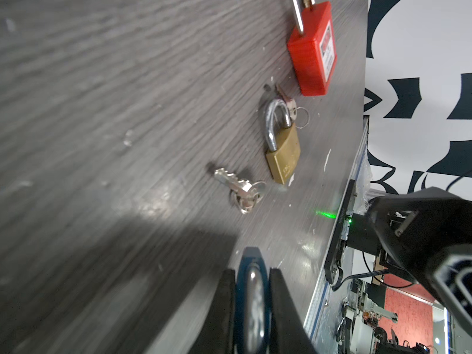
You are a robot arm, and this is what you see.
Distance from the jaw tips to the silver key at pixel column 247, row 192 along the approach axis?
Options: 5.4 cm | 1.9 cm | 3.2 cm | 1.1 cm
3.2 cm
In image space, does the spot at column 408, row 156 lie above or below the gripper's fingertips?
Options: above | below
above
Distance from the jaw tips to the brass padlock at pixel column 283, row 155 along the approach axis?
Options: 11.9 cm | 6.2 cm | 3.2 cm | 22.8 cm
6.2 cm
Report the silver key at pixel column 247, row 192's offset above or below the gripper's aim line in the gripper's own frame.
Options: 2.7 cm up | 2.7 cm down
2.7 cm up
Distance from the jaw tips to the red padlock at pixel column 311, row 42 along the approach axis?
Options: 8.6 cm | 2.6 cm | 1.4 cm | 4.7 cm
8.6 cm
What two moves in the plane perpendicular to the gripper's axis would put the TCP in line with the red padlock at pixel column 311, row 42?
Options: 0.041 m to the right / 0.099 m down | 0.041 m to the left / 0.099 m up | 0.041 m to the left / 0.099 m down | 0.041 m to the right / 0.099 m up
0.041 m to the right / 0.099 m up
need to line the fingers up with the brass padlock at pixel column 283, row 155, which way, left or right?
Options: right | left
right
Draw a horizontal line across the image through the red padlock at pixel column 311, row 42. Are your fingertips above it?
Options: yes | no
no
